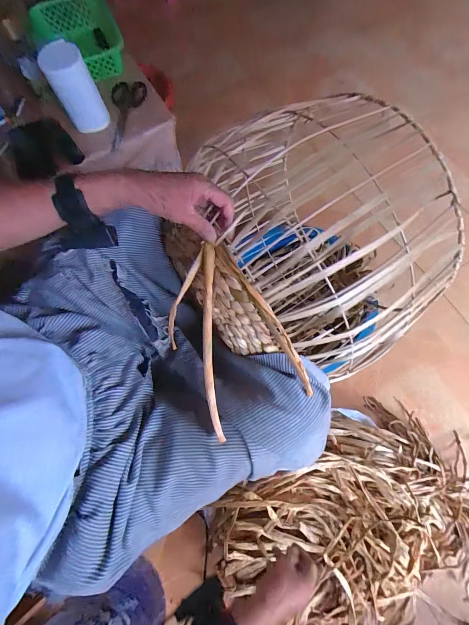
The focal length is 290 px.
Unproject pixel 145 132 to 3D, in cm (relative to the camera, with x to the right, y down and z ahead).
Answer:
(-19.6, -39.5, 62.8)

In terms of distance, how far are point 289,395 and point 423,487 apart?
1.661ft

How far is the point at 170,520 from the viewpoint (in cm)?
42.1

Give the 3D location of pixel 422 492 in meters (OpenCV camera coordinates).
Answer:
(0.426, 0.408, 0.647)

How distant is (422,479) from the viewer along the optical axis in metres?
0.650

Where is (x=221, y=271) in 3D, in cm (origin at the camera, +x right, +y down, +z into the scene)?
(-1.8, -5.9, 40.8)

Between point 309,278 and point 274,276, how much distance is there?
46 mm

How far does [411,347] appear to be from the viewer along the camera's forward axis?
90.9 centimetres

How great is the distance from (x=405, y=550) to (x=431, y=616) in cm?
31.4

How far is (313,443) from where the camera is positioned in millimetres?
405

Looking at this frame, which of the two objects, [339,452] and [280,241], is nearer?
[280,241]

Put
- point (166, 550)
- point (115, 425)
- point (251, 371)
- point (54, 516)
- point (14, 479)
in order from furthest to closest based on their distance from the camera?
point (166, 550), point (251, 371), point (115, 425), point (54, 516), point (14, 479)

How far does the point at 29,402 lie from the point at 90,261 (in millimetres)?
263

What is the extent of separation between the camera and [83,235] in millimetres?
399

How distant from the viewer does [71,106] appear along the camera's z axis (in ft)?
1.929

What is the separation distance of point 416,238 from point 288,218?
184 millimetres

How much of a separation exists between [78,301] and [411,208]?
525 millimetres

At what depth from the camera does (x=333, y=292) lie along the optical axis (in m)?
0.380

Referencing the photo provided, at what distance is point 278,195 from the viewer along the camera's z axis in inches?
14.72

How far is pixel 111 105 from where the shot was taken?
2.132 ft

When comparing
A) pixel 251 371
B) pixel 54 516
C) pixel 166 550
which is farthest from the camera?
pixel 166 550

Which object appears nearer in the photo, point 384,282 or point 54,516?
point 54,516
